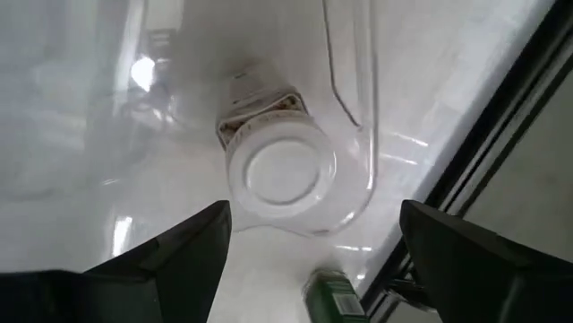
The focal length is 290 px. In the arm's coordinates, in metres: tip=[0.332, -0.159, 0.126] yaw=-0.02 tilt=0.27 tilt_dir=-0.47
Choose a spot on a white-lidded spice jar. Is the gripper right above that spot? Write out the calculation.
White-lidded spice jar: pixel (278, 166)
Where the gripper would land: (317, 201)
Error right in the image ~ -0.014 m
Error up in the image ~ 0.017 m
Image right, in the arm's axes = (cos(yaw), sin(yaw)) = (cos(-0.02), sin(-0.02)) = (1.000, -0.020)
Image up, in the arm's axes = (-sin(yaw), cos(yaw)) = (0.020, 1.000)
Move = error right * image right + error up * image up = -0.014 * (1.000, -0.020) + 0.017 * (0.020, 1.000) = (-0.014, 0.017) m
New position = tip + move = (0.332, -0.159) + (-0.014, 0.017) = (0.318, -0.142) m
Length of the move = sqrt((-0.014)**2 + 0.017**2) = 0.022 m
Lined up (within 0.02 m)? 0.022 >= 0.02, so no
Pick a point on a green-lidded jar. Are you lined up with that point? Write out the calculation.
Green-lidded jar: pixel (333, 296)
Where the gripper would land: (317, 201)
Error right in the image ~ 0.053 m
Error up in the image ~ -0.182 m
Image right, in the arm's axes = (cos(yaw), sin(yaw)) = (cos(-0.02), sin(-0.02)) = (1.000, -0.020)
Image up, in the arm's axes = (-sin(yaw), cos(yaw)) = (0.020, 1.000)
Move = error right * image right + error up * image up = 0.053 * (1.000, -0.020) + (-0.182) * (0.020, 1.000) = (0.049, -0.183) m
New position = tip + move = (0.332, -0.159) + (0.049, -0.183) = (0.381, -0.342) m
Length of the move = sqrt(0.049**2 + (-0.183)**2) = 0.189 m
Lined up (within 0.02 m)? 0.189 >= 0.02, so no
